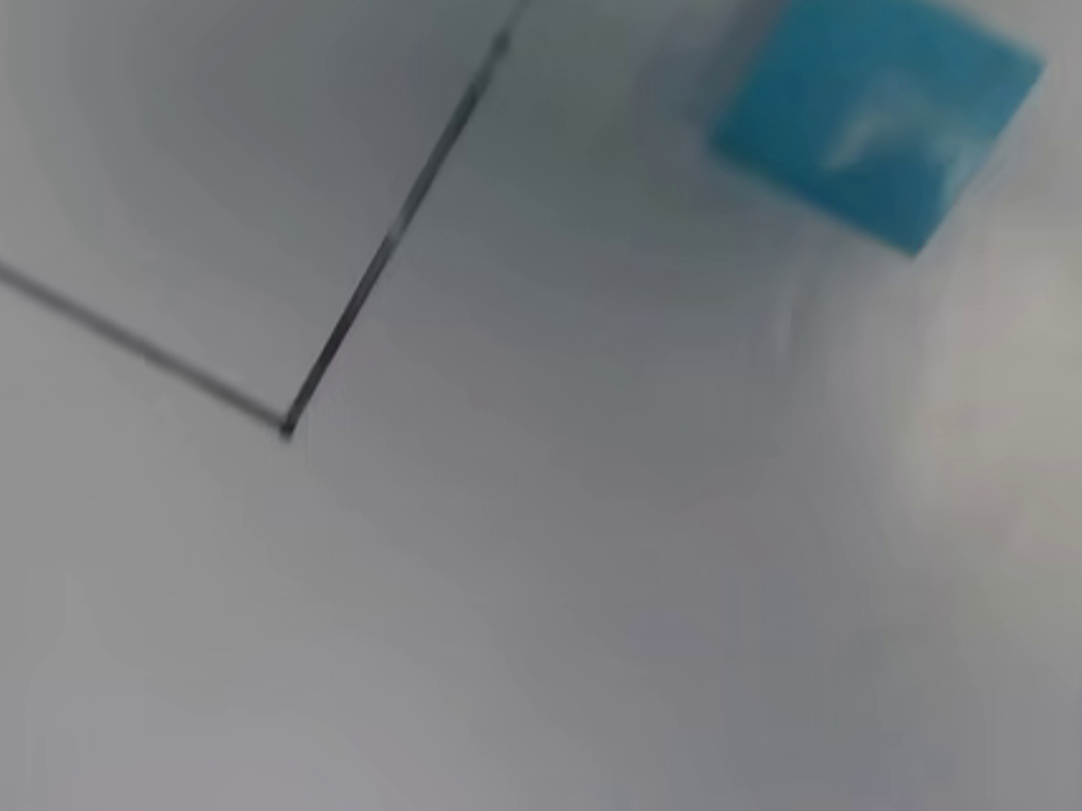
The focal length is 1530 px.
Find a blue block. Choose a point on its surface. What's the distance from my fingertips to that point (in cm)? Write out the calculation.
Where the fingertips would meet: pixel (523, 587), depth ≈ 12.4 cm
Blue block: pixel (878, 99), depth ≈ 25.3 cm
Ahead = object depth - fingertip depth = 25.3 - 12.4 = 12.9 cm
Right of the fingertips ≈ 6.2 cm
Down from the fingertips ≈ -4.9 cm
Straight-line distance = sqrt(ahead^2 + right^2 + down^2) = sqrt(12.9^2 + 6.2^2 + (-4.9)^2) = 15.1 cm
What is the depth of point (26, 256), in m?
0.31
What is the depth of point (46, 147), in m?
0.31
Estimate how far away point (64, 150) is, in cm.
30.5
